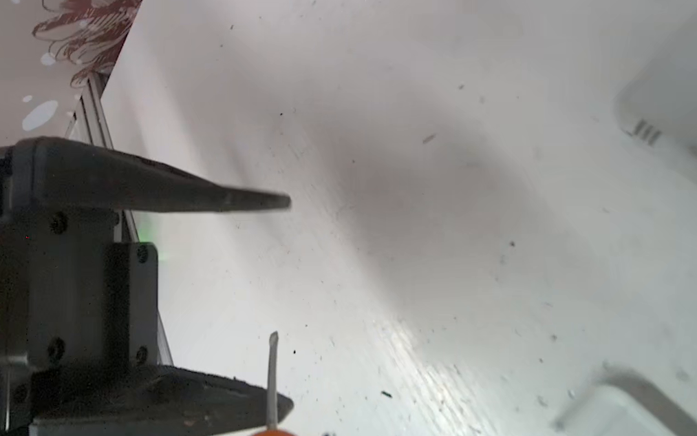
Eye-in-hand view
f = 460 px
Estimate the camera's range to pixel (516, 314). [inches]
8.7

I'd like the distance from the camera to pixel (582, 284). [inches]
8.1

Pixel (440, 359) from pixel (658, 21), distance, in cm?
16.1

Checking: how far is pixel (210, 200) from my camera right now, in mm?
144

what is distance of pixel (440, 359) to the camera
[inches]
9.4

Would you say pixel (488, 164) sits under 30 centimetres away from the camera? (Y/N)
Y.

